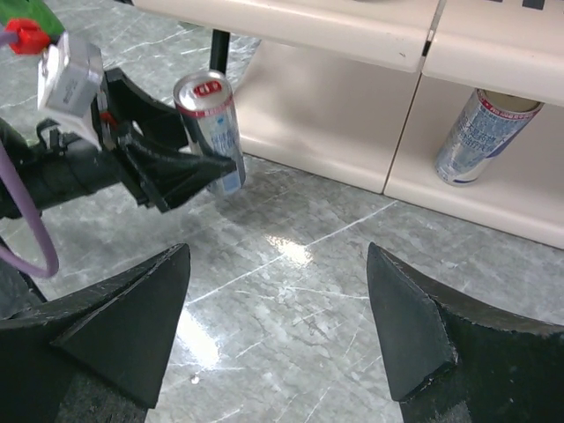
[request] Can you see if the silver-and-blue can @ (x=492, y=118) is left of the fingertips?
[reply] no
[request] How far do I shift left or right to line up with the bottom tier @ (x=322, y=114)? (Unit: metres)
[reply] Around 0.05 meters right.
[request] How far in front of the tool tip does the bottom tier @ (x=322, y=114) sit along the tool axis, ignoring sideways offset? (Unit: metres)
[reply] Still 0.30 meters.
